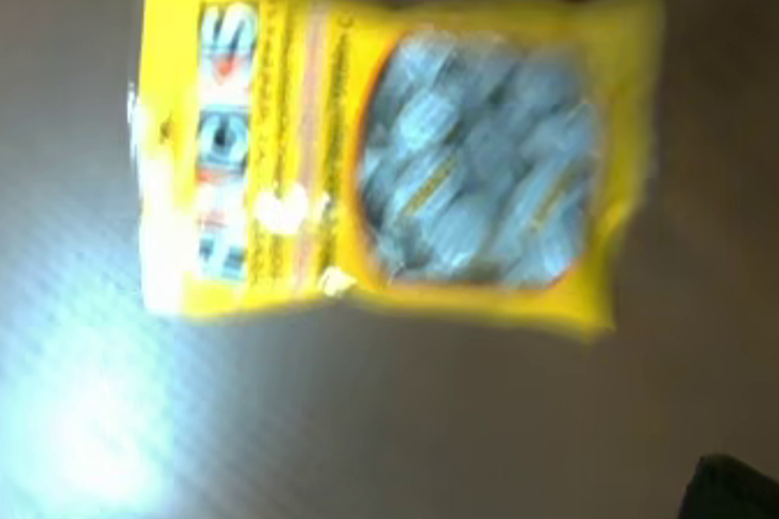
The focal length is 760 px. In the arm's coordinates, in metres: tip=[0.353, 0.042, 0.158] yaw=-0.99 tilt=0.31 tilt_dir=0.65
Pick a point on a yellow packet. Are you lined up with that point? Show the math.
Yellow packet: pixel (392, 154)
Where the gripper would land: (336, 262)
Gap right in the image: about 0.018 m
Gap up in the image: about 0.036 m
Image right, in the arm's axes = (cos(yaw), sin(yaw)) = (cos(-0.99), sin(-0.99)) = (0.549, -0.836)
Image up, in the arm's axes = (-sin(yaw), cos(yaw)) = (0.836, 0.549)
Move = gap right * image right + gap up * image up = 0.018 * (0.549, -0.836) + 0.036 * (0.836, 0.549) = (0.040, 0.005) m
Goal = tip + move = (0.353, 0.042) + (0.040, 0.005) = (0.393, 0.047) m
Length of the move = sqrt(0.040^2 + 0.005^2) = 0.040 m
Lined up (within 0.02 m)? 0.040 >= 0.02, so no
